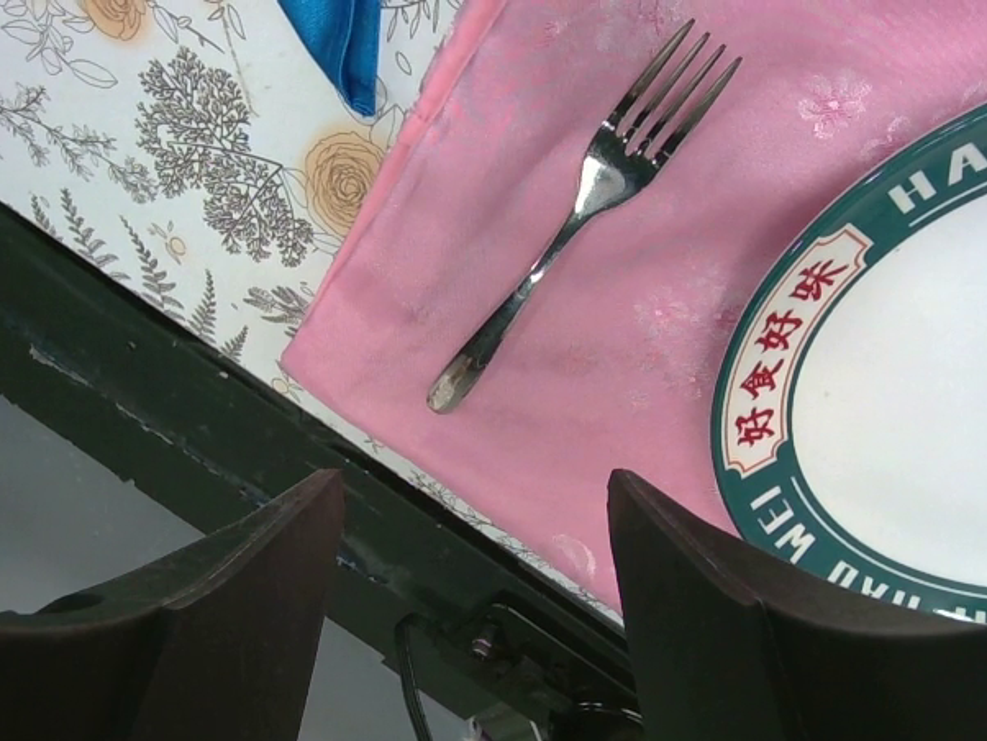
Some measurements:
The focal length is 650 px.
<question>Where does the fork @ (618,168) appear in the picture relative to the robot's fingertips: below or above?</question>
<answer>Above.</answer>
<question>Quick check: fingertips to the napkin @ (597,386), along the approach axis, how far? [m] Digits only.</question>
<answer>0.078</answer>
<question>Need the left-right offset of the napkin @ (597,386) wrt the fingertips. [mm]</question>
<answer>45 right</answer>
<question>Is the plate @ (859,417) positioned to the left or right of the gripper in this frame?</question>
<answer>right</answer>
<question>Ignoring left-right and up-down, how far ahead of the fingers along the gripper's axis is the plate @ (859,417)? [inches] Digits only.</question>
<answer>2.0</answer>
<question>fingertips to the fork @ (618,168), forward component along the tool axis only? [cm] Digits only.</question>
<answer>10.1</answer>
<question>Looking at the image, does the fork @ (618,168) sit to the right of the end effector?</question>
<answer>Yes.</answer>
